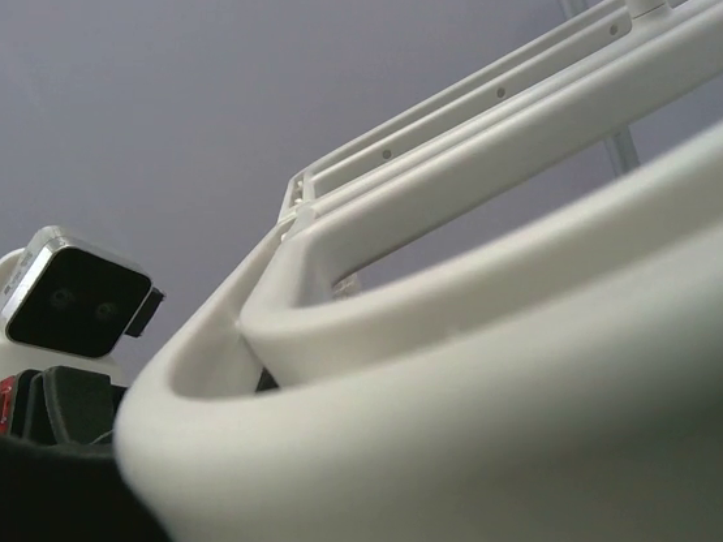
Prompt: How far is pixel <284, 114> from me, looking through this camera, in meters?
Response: 0.536 m

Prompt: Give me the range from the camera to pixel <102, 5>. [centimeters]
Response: 53.5 cm

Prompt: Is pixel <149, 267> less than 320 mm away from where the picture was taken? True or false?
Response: false

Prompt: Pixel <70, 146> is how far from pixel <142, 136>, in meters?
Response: 0.089 m

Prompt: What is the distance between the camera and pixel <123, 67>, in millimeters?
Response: 549 mm

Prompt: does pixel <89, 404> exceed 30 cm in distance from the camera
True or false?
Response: false

